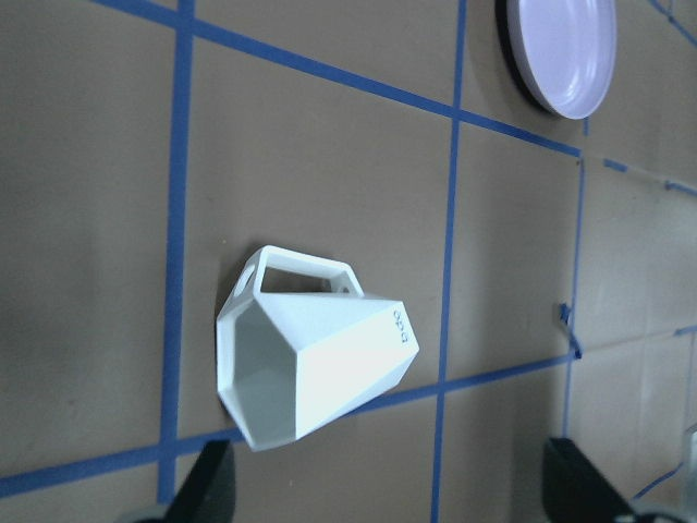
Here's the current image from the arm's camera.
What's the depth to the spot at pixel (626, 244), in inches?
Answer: approximately 27.2 inches
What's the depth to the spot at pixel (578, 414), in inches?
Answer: approximately 24.5 inches
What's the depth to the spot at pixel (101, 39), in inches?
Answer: approximately 9.8 inches
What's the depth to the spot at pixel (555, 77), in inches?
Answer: approximately 20.8 inches
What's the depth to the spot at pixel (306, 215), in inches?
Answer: approximately 13.2 inches
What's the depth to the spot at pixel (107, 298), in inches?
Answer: approximately 10.1 inches
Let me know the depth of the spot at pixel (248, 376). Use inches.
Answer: approximately 11.0 inches
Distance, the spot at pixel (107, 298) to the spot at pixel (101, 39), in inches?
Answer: approximately 5.1 inches
